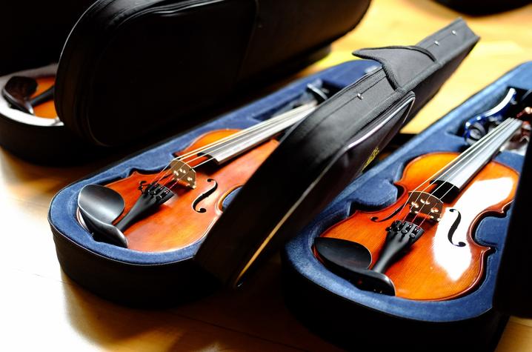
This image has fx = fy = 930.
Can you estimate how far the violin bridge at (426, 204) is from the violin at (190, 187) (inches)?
Around 12.1 inches
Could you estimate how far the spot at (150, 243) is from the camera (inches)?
Around 44.8 inches
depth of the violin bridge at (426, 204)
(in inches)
Around 46.5 inches
